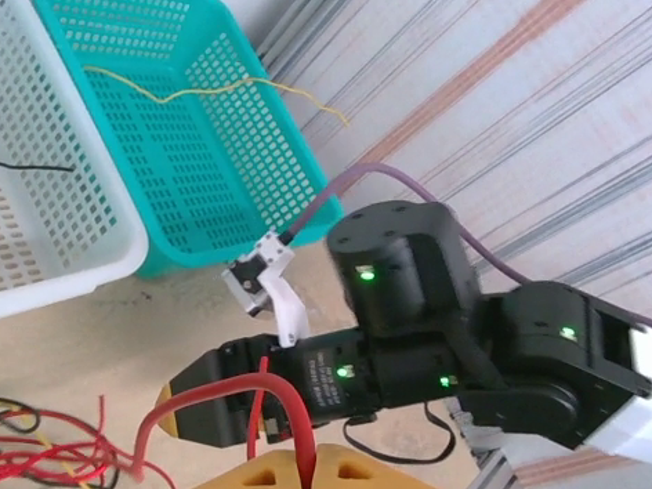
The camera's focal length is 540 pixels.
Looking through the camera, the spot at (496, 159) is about 74 cm away.
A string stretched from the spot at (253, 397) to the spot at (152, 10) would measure 52 cm.
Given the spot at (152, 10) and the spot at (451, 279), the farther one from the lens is the spot at (152, 10).
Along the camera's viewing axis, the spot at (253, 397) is 32 cm out.
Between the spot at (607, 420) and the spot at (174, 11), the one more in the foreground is the spot at (607, 420).
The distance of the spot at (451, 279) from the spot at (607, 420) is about 11 cm.
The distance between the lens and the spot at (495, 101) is 73 cm.
